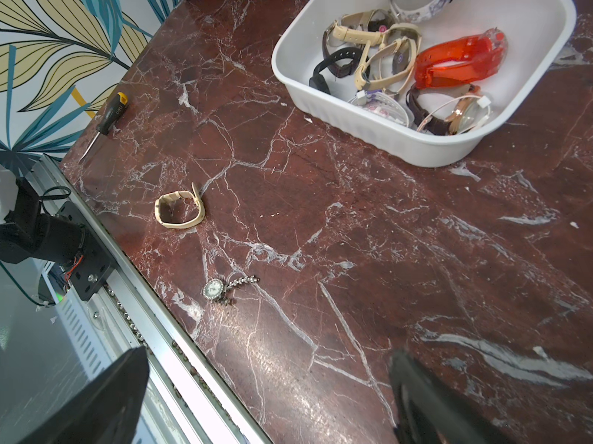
Quick one: fingertip distance to the beige-strapped watch seen at (169, 198)? Answer in a sentence. The gap is 12.4 in.
What's the distance from the claw tips to the storage box seen at (535, 23)? Tell me briefly. About 13.3 in straight-line.
